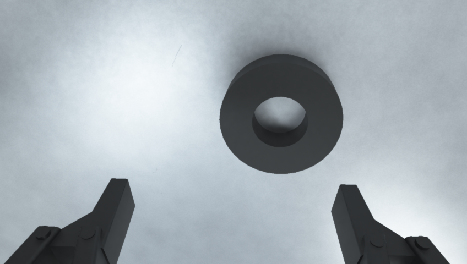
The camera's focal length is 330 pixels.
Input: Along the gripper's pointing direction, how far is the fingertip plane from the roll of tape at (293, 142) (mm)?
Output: 59 mm
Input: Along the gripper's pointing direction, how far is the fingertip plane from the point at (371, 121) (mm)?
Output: 73 mm
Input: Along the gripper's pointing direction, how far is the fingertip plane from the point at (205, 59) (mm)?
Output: 91 mm
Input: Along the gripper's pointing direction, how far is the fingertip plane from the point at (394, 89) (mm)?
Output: 76 mm
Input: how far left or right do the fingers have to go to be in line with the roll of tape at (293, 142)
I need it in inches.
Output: right 1.4 in
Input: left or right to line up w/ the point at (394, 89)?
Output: right
